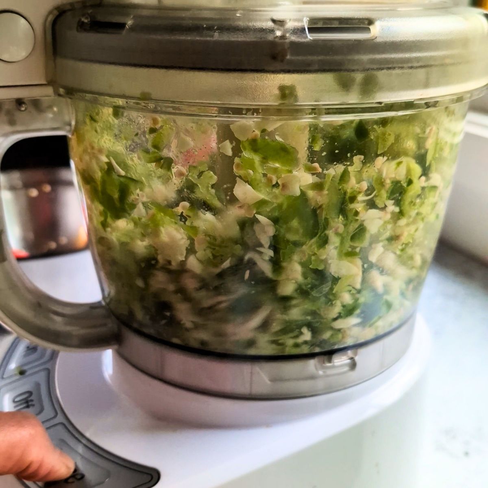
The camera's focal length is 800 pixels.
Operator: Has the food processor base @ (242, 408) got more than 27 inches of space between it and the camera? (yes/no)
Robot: No
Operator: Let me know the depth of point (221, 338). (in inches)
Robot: Depth: 13.9 inches.
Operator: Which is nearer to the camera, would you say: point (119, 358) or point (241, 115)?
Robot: Point (241, 115) is closer to the camera.
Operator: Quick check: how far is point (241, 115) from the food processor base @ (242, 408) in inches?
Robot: Roughly 5.2 inches in a straight line.
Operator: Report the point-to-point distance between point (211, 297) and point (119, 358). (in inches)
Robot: ~2.7 inches
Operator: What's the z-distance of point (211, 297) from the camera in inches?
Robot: 13.5 inches, roughly.
